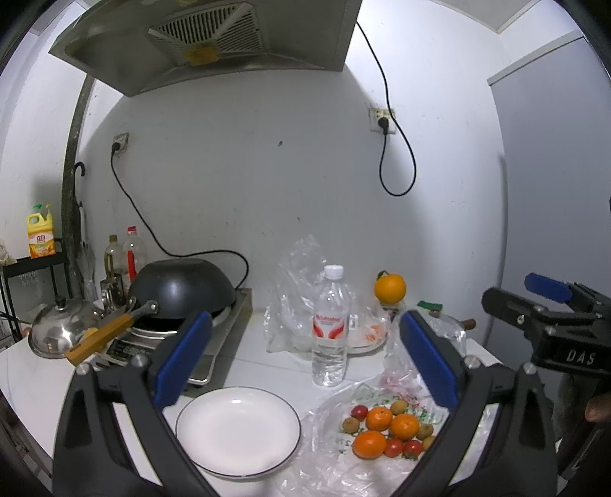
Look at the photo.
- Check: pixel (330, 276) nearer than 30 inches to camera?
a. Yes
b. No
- a
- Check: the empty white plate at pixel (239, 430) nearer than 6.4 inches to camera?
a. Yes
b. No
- b
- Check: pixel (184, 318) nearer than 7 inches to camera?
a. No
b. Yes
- a
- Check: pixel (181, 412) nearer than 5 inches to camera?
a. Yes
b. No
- b
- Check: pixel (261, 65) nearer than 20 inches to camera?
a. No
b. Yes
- a
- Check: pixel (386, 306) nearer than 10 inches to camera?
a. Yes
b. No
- b
